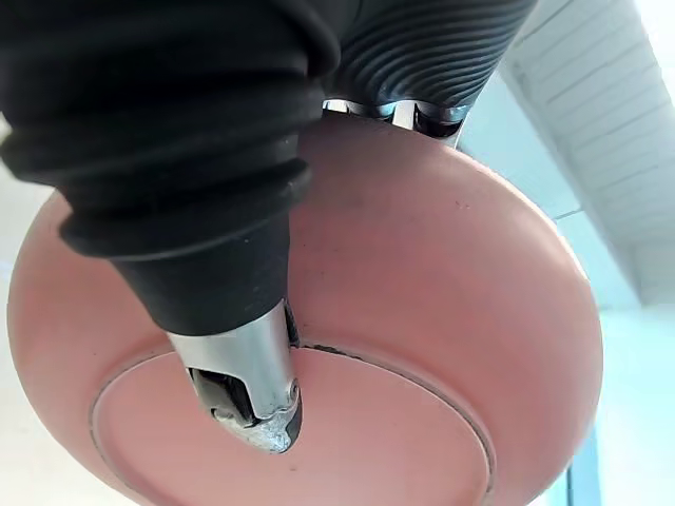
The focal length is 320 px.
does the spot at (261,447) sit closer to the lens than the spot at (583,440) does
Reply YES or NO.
YES
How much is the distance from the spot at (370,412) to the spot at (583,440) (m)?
0.080 m
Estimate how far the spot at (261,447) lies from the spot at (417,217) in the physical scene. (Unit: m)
0.079 m
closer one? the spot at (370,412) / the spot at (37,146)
the spot at (37,146)
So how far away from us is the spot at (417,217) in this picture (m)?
0.086 m
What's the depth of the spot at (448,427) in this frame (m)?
0.103 m
